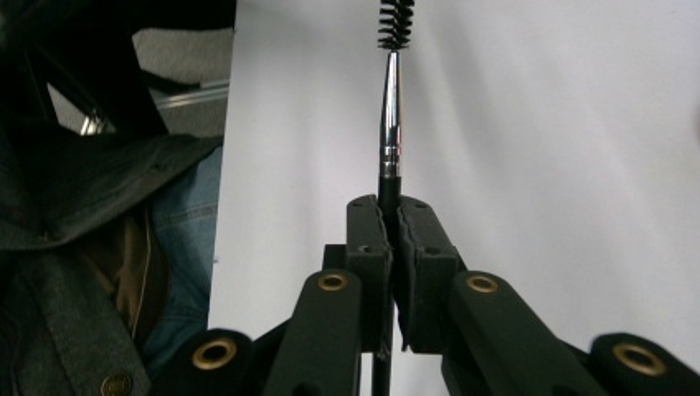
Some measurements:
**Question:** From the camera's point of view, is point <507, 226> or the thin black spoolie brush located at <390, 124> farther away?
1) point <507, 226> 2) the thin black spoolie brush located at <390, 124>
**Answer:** 1) point <507, 226>

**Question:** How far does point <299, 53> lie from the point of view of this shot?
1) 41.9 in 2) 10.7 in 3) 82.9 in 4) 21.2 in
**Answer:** 2) 10.7 in

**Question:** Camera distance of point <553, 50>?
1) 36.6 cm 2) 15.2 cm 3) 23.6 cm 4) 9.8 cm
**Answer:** 3) 23.6 cm

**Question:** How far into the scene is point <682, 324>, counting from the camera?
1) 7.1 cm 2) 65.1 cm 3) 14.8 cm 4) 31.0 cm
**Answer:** 3) 14.8 cm

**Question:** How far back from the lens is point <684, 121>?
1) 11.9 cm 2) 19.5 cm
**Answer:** 2) 19.5 cm

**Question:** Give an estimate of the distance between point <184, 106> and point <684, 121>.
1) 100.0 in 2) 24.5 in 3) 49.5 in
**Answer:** 3) 49.5 in

